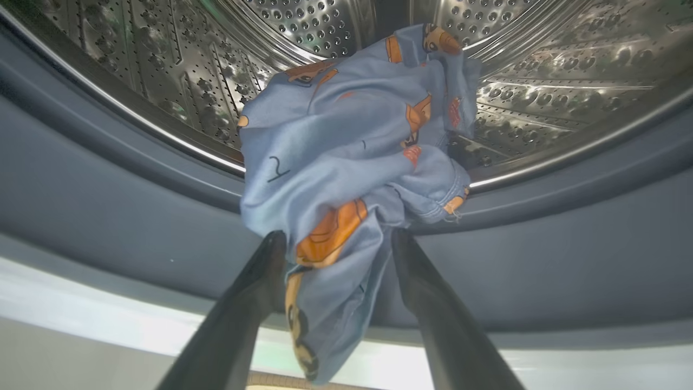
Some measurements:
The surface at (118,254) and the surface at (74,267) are 14 mm apart.
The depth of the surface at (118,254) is 105 mm.
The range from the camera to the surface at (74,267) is 94 mm.
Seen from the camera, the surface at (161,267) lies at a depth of 112 mm.
